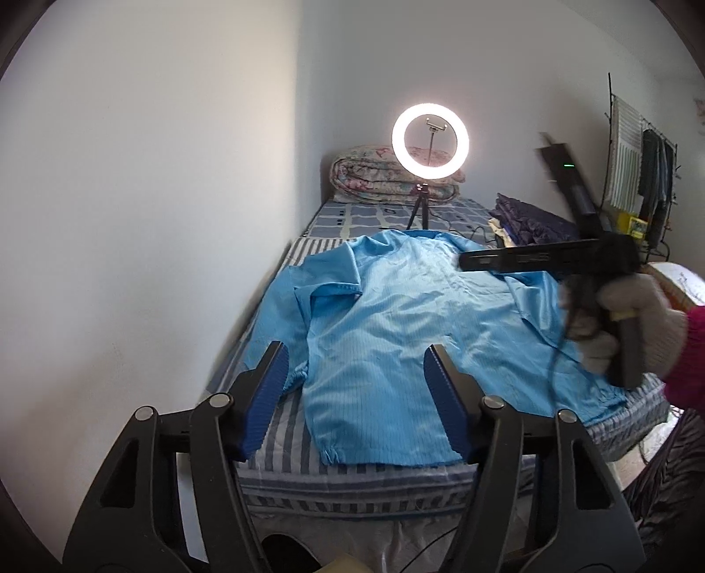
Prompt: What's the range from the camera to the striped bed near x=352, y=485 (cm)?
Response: 23.9

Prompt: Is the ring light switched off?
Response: No, the ring light is switched on and glowing.

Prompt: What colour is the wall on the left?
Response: white

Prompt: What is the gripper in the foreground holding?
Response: nothing

